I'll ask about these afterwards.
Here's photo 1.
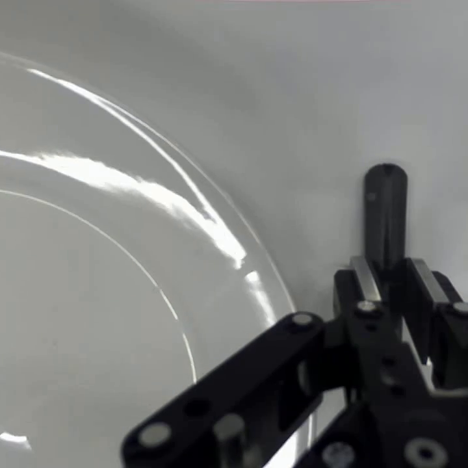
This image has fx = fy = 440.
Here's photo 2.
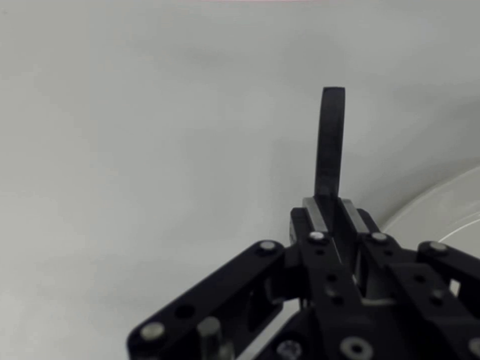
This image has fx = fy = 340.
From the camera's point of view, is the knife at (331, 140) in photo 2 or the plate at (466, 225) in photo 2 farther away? the plate
